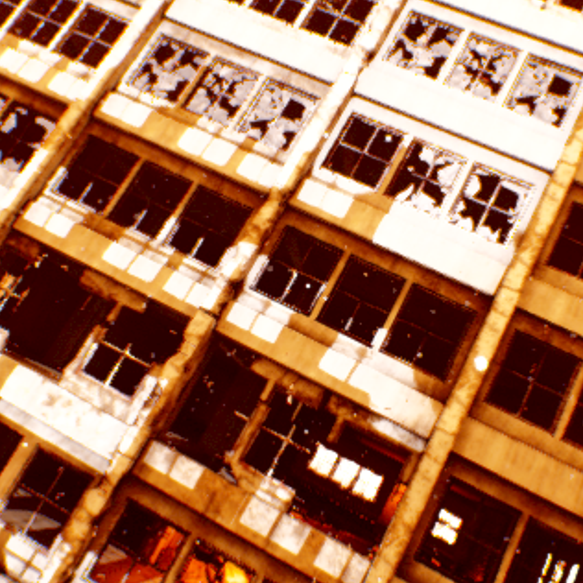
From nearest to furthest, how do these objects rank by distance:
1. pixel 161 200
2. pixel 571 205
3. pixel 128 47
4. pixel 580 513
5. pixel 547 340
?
pixel 580 513
pixel 547 340
pixel 571 205
pixel 128 47
pixel 161 200

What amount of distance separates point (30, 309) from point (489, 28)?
48.6 ft

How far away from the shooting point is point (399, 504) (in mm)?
10136

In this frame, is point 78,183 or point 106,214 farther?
point 78,183

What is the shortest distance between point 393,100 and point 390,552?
9.06 metres

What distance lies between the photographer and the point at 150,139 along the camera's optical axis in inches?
520

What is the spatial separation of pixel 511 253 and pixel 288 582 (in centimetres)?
738

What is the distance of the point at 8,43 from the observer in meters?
14.7

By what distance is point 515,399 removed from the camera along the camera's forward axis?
18159mm

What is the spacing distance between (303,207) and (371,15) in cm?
513

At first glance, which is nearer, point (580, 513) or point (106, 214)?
point (580, 513)

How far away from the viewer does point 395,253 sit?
38.4 ft

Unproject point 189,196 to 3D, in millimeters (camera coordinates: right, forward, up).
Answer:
(-2106, 12772, 2002)

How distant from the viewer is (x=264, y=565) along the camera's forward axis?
33.6 ft

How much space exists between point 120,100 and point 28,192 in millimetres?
2862

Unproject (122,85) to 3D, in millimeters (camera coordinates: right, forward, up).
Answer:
(-3774, 13906, 4677)

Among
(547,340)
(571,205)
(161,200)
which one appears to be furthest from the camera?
(161,200)

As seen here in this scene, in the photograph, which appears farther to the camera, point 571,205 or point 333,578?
point 571,205

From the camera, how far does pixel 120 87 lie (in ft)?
45.6

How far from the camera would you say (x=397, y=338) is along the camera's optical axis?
18.9 meters

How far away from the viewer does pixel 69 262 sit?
15.2 meters

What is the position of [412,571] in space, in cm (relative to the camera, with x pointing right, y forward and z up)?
(211, 989, -480)

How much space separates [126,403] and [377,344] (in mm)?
4926
